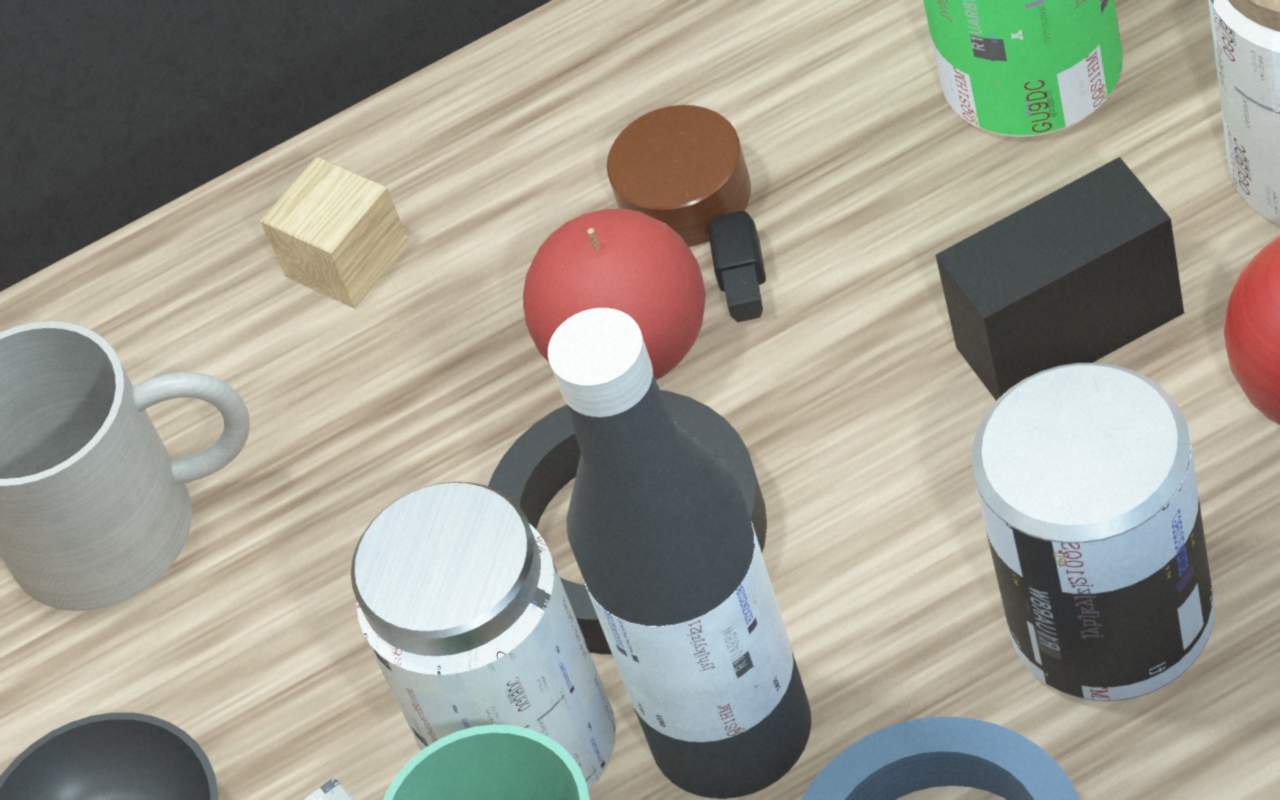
Relative to the camera, the block at <1062, 279> sits at a depth of 1.3 m.
Relative to the camera, the jar at <477, 623> sits at a depth of 1.2 m.
Relative to the camera, point <295, 156> sits at a depth of 1.5 m.
Relative to the camera, the bottle at <675, 573> sits at a depth of 1.2 m.
Relative to the camera, the mug at <110, 487> sits at a depth of 1.4 m.
Relative to the camera, point <1044, 57> sits at a depth of 1.4 m.
The estimated depth of point <687, 667> from the camera is 1.2 m.
The Euclidean distance from the mug at <110, 487> to the jar at <477, 623> measures 0.2 m.
